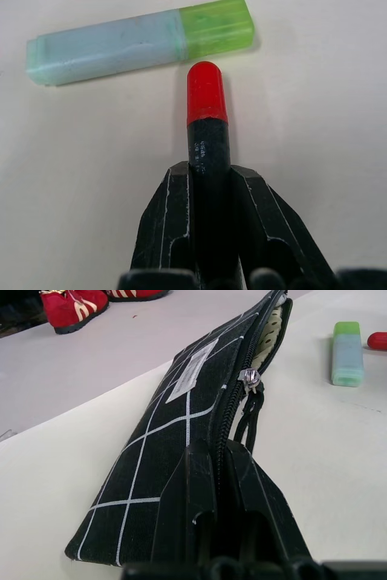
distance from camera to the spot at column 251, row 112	12.1 cm
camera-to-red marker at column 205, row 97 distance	10.2 cm
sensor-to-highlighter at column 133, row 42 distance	11.8 cm
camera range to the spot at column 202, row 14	12.1 cm
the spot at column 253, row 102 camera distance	12.4 cm
